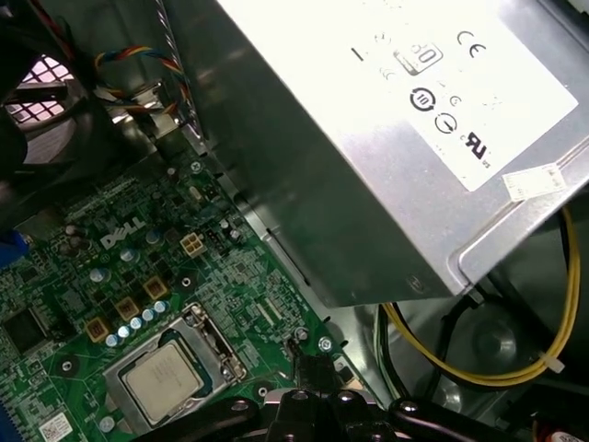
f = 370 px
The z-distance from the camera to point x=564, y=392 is 198 millimeters.
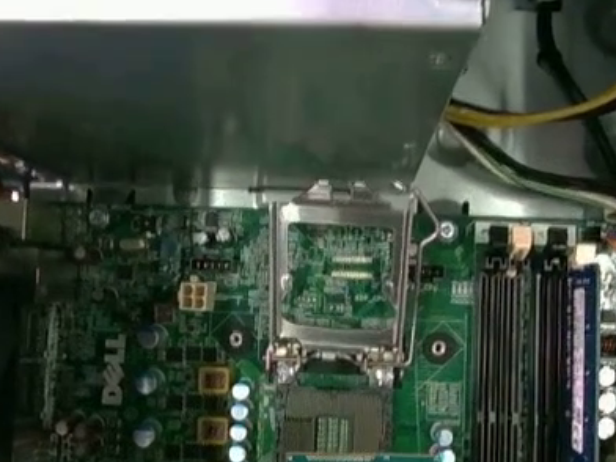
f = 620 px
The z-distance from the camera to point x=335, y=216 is 208 millimeters.
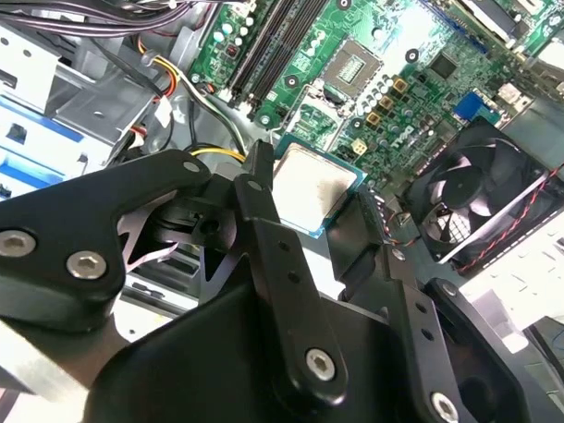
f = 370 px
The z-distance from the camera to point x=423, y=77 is 323 millimeters.
